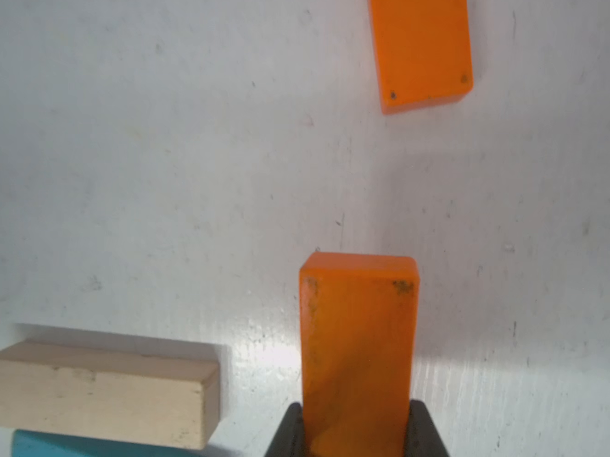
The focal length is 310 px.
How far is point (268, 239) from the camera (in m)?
0.117
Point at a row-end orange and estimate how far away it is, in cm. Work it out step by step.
Location: (420, 29)
Opposite edges: (373, 36), (469, 26)
Size in pixels = √((469 - 373)² + (36 - 26)²) = 97 px
True size ≈ 3.0 cm
Depth = focal length × true size / size in pixels = 310 × 3.0 / 97 = 9.6 cm
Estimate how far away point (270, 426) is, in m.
0.131
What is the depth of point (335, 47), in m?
0.104
